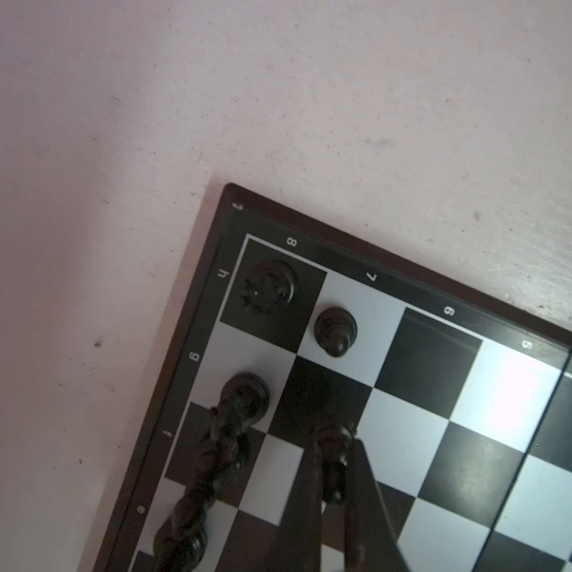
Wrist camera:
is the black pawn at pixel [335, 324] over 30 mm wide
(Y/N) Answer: N
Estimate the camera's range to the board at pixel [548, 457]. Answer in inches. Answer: 4.9 in from the camera.
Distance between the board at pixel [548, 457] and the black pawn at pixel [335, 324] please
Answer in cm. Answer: Just about 9.7 cm.
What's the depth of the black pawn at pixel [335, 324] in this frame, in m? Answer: The depth is 0.113 m.
